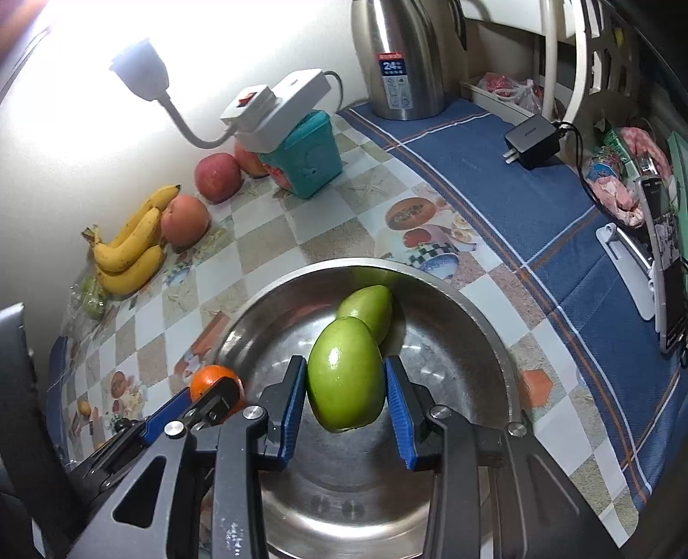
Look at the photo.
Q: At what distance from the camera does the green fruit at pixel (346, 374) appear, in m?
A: About 0.105 meters from the camera.
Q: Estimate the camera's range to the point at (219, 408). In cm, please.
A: Close to 12.9 centimeters.
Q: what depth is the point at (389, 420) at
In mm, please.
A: I'd say 173 millimeters.
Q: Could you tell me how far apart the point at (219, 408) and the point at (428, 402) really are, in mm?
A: Around 113 millimeters.
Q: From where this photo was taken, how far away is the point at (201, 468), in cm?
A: Roughly 6.2 centimeters.
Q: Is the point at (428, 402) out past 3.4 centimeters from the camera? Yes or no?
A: yes
